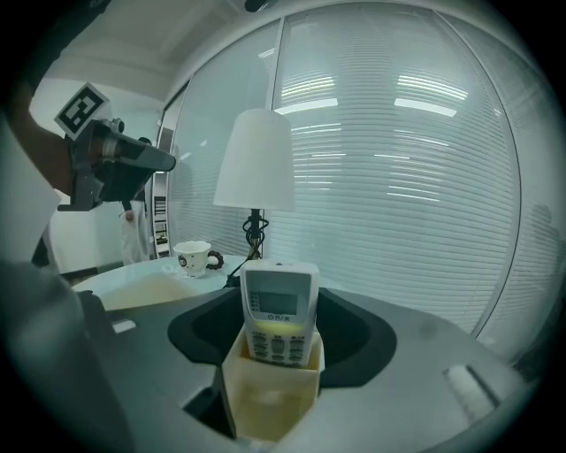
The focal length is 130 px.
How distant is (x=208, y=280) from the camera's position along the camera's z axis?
32.7cm

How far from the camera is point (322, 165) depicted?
1.330 feet

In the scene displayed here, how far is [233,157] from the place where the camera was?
0.189 meters

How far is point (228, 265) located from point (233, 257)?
0.066 meters

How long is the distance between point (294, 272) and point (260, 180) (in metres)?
0.148

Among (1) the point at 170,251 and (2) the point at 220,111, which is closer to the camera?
(2) the point at 220,111

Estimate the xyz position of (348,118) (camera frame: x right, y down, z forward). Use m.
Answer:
(0.215, -0.349, 0.343)

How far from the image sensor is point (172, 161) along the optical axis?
0.159 m

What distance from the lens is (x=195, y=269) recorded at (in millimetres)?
313

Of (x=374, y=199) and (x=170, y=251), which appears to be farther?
(x=170, y=251)

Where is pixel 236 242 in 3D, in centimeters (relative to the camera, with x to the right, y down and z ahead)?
(-21.8, 8.8, 61.4)

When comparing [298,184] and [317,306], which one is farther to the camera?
[298,184]

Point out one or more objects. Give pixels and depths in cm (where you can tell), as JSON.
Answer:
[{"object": "remote control", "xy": [279, 310], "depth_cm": 7.8}, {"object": "small container", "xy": [270, 402]}]

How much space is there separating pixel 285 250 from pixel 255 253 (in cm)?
25.0

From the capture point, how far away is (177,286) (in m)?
0.274

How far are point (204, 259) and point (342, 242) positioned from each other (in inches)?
16.17

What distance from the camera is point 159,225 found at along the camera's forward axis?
167.6cm

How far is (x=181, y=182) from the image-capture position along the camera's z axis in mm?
832
